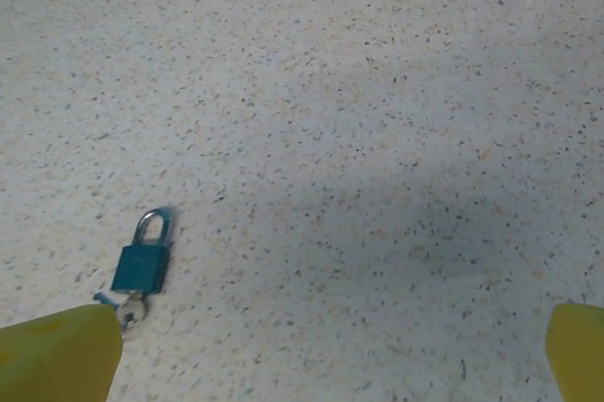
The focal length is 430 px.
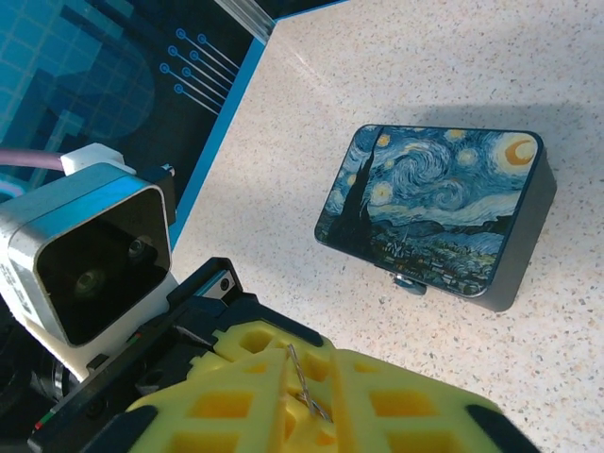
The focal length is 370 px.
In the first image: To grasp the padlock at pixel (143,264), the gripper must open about 24 mm.
